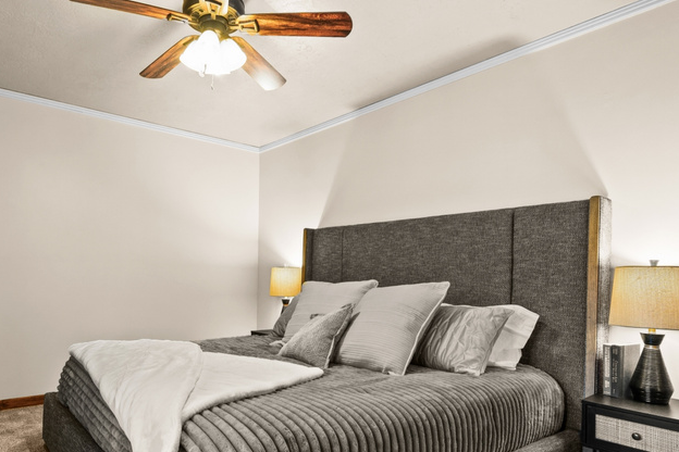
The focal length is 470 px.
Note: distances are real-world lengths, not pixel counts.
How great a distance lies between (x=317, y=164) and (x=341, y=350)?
2.32 meters

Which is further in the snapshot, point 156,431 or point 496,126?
point 496,126

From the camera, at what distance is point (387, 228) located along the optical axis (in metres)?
3.54

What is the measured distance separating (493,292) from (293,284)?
1.78 metres

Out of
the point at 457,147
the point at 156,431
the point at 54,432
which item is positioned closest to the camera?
the point at 156,431

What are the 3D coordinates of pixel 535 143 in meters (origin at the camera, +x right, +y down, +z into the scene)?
(1.13, -0.47, 3.05)

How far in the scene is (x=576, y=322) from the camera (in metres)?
2.58

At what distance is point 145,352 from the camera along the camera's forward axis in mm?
1966

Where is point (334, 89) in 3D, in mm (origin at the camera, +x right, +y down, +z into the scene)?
(-70, -1005, 3627)

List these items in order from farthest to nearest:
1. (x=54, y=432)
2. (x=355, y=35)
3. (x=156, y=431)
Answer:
(x=355, y=35) > (x=54, y=432) > (x=156, y=431)

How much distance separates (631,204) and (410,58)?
1506 mm

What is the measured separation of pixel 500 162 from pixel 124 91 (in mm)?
2731

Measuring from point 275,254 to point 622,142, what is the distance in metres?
3.00

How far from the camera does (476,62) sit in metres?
3.30

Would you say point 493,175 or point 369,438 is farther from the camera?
point 493,175

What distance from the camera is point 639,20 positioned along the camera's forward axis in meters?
2.74

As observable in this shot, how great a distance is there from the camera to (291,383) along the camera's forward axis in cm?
181

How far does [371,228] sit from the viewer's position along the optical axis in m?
3.65

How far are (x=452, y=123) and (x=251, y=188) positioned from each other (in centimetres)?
232

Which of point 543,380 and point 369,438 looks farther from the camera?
point 543,380

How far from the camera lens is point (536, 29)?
2930 mm

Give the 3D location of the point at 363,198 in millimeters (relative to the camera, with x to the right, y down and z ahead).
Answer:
(168, -213, 3955)

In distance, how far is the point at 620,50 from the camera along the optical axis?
2788 millimetres
